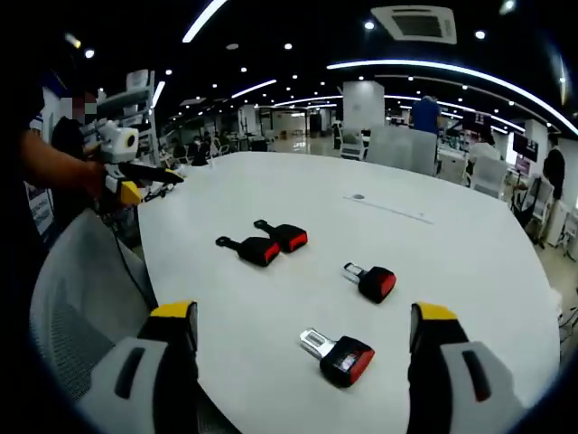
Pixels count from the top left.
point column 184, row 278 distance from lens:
29.1 centimeters
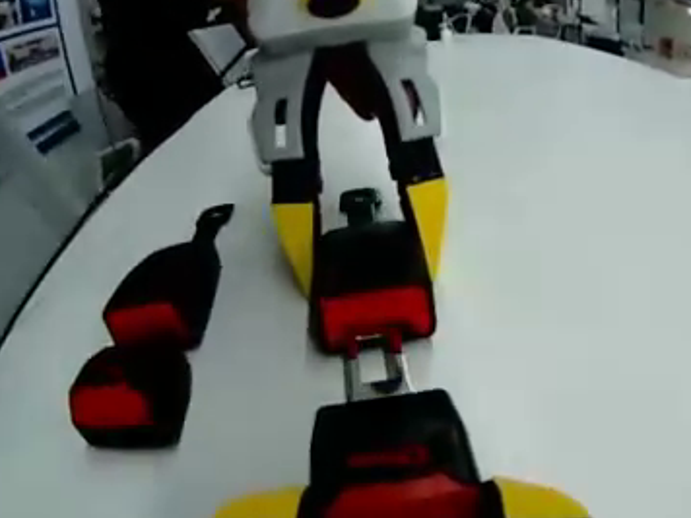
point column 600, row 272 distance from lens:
18.8 centimeters
